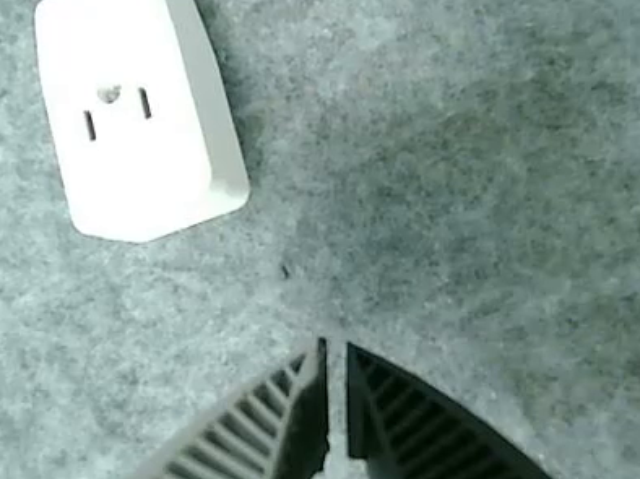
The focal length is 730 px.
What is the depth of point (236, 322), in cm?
15.6
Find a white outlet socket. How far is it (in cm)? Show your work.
Location: (135, 107)
Edge pixels: (48, 111), (216, 66)
Apparent size = √((216 - 48)² + (111 - 66)²) = 174 px
Real size ≈ 3.2 cm
Distance from the camera = focal length · real size / apparent size = 730 · 3.2 / 174 = 13.4 cm
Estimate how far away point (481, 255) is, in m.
0.145
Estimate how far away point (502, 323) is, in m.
0.145
